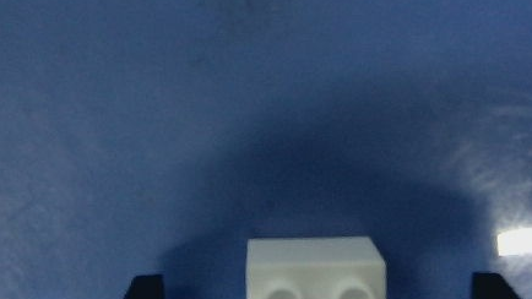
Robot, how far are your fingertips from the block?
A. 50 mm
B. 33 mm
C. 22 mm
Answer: B
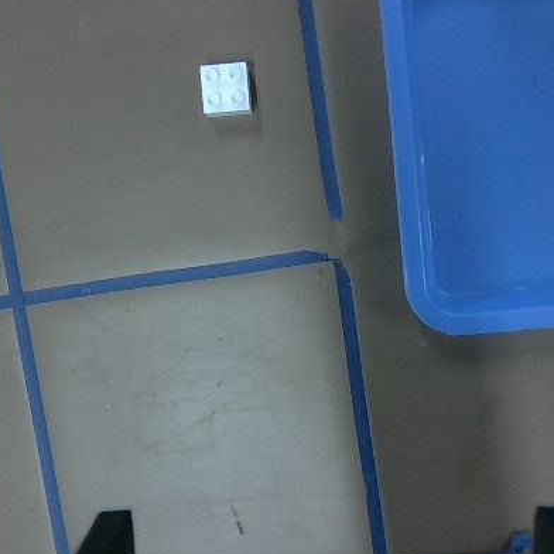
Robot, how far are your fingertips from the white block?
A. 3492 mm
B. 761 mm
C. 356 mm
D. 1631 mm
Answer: C
